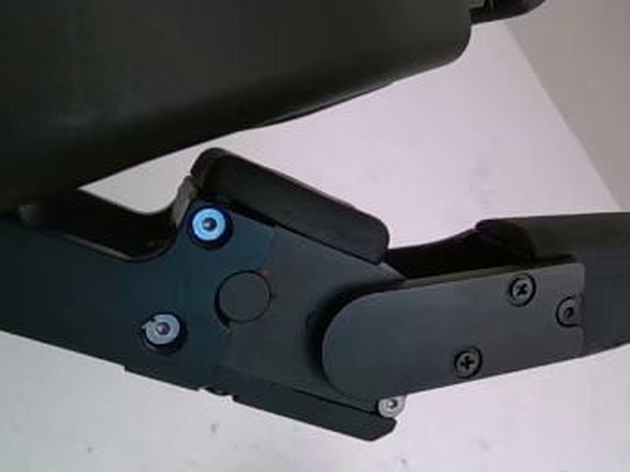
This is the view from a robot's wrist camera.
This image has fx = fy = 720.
Estimate how far from the lens the spot at (x=605, y=118) is.

547 millimeters

Compute the depth of the spot at (x=32, y=434) in camera coordinates.

191 millimeters

Of the spot at (x=467, y=107) and the spot at (x=380, y=178), which one is farther from the camera?

The spot at (x=467, y=107)

In this image, which is closer: the spot at (x=381, y=167) or the spot at (x=94, y=445)?

The spot at (x=94, y=445)

the depth at the spot at (x=473, y=198)?

402 millimeters

How far is the spot at (x=473, y=198) located from the spot at (x=94, y=445)?

261 millimeters

